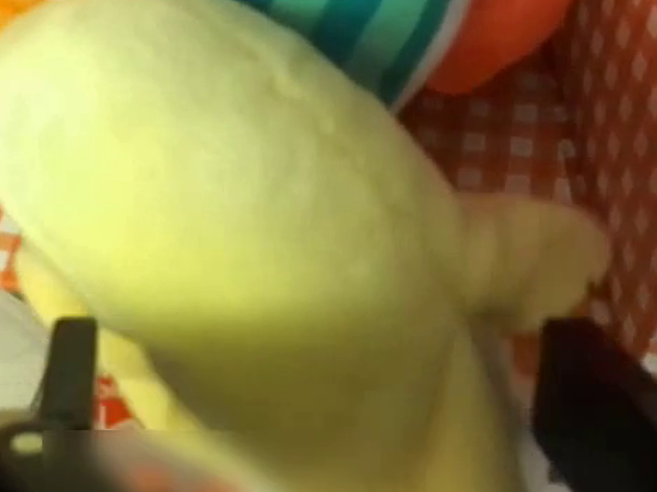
What depth does the camera see the spot at (179, 388) at? Answer: 15.8 cm.
What is the true 3D distance from the spot at (224, 115) to the spot at (156, 52)? Answer: 1.3 cm.
From where the camera sits, does the spot at (139, 280) lie nearer than the spot at (614, 269)? Answer: Yep.
What's the camera's distance to the spot at (224, 115)? Answer: 14.5 cm.
Let me know the depth of the spot at (156, 52). Answer: 14.4 cm.
Give me the direct distance from the spot at (139, 280) to the spot at (179, 388). Answer: 1.9 cm.
How much distance lies between the spot at (614, 269) and the spot at (353, 450), point to point? Answer: 8.7 cm.
Depth of the spot at (457, 248) from the viewer? Answer: 16.5 cm.
